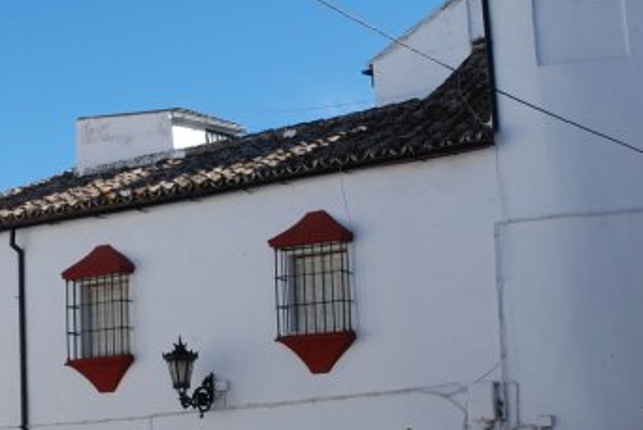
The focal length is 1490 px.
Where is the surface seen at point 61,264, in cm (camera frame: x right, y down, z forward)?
(-333, 64, 1881)

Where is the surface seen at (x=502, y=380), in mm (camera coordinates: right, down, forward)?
(1843, 1697, 15543)

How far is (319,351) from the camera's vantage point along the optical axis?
16567 mm

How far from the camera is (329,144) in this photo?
17.9 metres

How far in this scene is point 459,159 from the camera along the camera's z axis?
1613 centimetres

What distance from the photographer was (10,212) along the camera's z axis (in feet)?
63.4

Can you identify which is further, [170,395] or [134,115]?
[134,115]

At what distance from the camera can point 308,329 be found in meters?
16.9

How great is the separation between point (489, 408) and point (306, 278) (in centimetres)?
274

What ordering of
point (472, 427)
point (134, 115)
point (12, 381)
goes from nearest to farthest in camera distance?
point (472, 427)
point (12, 381)
point (134, 115)

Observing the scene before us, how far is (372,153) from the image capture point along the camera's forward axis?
1647 centimetres

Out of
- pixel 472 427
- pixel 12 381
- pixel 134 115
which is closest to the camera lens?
pixel 472 427

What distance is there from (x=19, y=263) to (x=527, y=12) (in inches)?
291

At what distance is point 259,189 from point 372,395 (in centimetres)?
282

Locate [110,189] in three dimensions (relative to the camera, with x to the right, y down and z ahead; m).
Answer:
(-2.71, -0.33, 18.93)

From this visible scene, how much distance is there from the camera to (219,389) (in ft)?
56.9

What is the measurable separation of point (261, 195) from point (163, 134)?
521 cm

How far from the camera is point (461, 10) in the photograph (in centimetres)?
2125

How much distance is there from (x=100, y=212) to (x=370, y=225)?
3.81 m

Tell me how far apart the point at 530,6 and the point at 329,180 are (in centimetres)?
294

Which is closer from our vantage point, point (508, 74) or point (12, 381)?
point (508, 74)

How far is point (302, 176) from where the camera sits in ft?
55.9
